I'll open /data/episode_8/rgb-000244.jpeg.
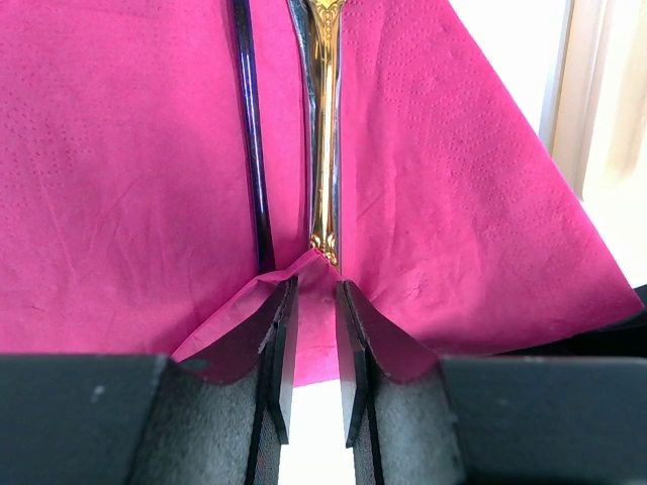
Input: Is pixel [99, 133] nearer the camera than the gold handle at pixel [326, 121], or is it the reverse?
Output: Pixel [99, 133]
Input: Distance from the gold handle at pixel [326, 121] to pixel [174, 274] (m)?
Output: Approx. 0.072 m
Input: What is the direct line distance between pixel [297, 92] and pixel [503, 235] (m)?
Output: Approx. 0.094 m
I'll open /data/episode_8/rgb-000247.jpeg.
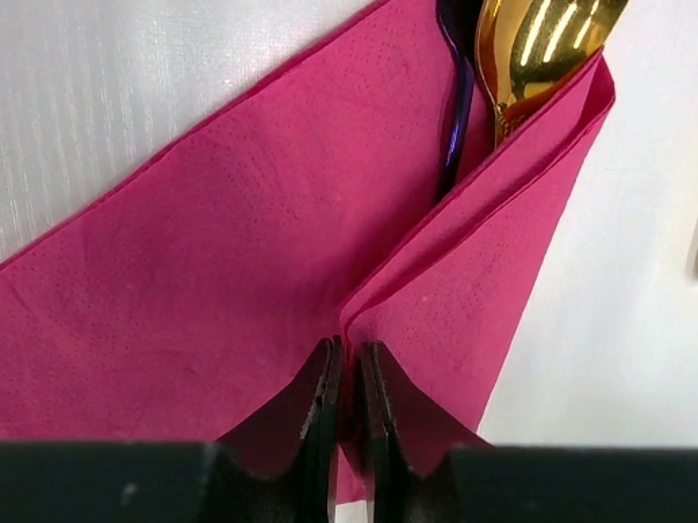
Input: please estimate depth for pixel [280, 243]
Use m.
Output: Approx. 0.139 m
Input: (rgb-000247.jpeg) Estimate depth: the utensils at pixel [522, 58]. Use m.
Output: Approx. 0.138 m
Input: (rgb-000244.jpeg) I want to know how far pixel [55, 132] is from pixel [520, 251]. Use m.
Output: Approx. 0.158 m
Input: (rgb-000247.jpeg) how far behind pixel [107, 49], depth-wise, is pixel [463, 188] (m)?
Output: Approx. 0.031 m
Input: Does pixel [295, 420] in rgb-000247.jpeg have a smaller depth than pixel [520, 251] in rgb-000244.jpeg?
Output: Yes
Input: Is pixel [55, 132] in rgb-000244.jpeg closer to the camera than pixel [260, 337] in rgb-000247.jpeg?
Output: Yes
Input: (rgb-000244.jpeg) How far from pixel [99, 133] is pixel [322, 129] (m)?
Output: Approx. 0.067 m
